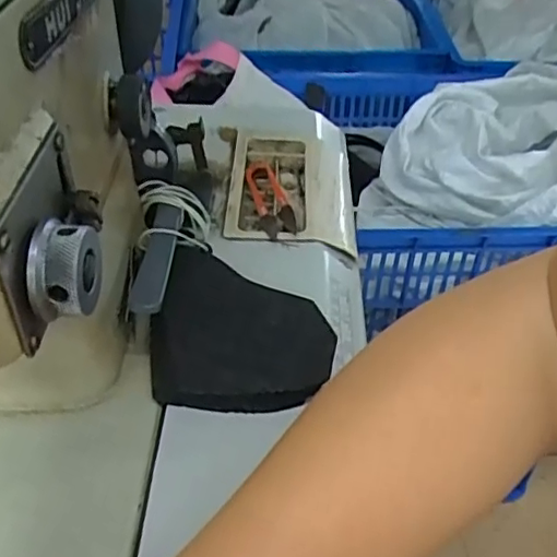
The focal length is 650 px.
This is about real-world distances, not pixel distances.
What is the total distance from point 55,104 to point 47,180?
0.041 m

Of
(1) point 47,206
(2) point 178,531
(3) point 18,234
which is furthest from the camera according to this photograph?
(2) point 178,531

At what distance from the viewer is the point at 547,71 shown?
84.0 cm

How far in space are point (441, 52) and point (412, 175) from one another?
56.8 centimetres

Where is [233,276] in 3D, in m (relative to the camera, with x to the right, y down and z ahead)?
(-0.030, -0.001, 0.428)

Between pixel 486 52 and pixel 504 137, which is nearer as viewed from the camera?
pixel 504 137

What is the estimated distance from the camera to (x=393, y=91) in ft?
3.162

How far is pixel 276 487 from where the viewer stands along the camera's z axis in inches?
9.89

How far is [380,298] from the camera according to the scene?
0.779 metres

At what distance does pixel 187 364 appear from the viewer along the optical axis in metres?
0.376

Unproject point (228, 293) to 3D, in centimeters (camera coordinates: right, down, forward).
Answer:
(-3.1, 0.9, 41.6)

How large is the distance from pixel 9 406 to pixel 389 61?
1.065 meters

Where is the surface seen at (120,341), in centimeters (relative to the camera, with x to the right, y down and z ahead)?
(-9.3, 3.7, 38.8)

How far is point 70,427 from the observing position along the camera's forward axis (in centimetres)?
36.3

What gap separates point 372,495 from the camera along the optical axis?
0.808 ft

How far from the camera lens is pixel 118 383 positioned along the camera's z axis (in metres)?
0.382

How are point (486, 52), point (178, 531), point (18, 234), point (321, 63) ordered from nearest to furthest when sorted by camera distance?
point (18, 234)
point (178, 531)
point (321, 63)
point (486, 52)

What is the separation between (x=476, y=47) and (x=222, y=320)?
1297mm

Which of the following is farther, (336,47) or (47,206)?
(336,47)

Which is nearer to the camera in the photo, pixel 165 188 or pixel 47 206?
pixel 47 206

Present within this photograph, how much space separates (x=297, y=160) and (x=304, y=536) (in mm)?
377

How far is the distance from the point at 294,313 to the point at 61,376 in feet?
0.451

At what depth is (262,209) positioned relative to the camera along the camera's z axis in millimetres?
520
